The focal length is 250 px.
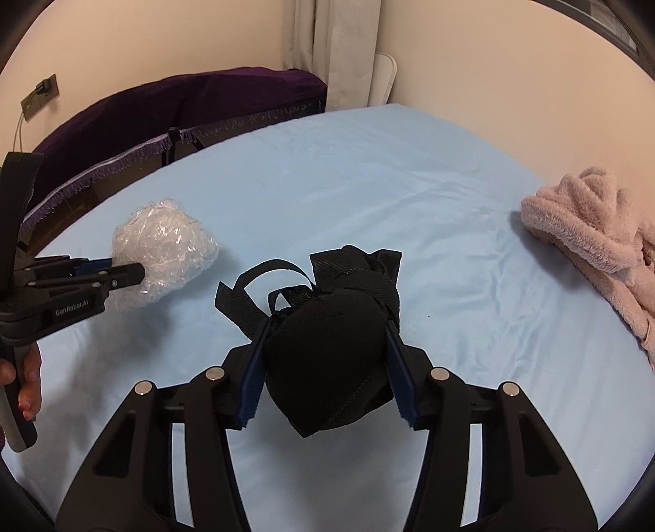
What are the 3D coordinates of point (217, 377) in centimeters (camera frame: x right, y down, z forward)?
(-3.7, 3.8, 7.2)

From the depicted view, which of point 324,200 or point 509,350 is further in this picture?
point 324,200

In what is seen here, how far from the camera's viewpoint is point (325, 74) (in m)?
0.636

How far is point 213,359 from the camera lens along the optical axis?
182 mm

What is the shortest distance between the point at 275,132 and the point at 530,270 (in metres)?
0.509

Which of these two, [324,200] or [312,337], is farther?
[324,200]

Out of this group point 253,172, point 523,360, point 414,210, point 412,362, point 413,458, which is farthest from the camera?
point 253,172

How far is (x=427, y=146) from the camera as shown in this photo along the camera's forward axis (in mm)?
438

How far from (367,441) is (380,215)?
0.239 metres

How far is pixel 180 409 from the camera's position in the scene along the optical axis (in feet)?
0.198

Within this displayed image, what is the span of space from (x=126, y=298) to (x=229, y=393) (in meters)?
0.174

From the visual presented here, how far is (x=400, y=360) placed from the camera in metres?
0.086

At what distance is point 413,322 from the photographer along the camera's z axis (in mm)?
208

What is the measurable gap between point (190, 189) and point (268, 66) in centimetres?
79.5

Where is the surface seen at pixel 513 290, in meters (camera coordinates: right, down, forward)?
(0.211, 0.032, 0.229)

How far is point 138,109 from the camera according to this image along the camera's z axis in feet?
1.283

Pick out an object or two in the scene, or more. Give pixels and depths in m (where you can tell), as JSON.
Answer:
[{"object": "pink fluffy garment", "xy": [594, 246]}, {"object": "dark purple fringed cover", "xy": [164, 107], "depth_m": 0.430}, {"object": "bunched black fabric bag", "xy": [328, 360], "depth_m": 0.099}]

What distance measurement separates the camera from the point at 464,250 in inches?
10.35
